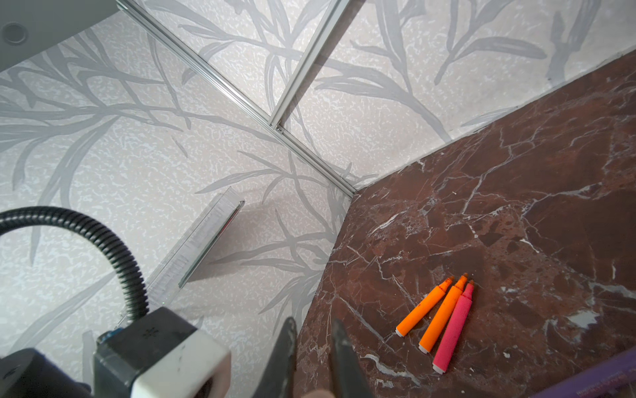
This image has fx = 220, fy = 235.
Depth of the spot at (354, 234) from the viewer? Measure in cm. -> 67.7 centimeters.
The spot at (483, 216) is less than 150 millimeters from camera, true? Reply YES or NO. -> NO.
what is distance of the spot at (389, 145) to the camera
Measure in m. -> 0.678 meters.
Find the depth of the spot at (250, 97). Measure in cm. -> 77.4 centimeters.
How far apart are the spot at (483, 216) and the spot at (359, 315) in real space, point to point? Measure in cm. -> 29.2 centimeters.
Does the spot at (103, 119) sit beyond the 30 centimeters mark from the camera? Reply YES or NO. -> YES.
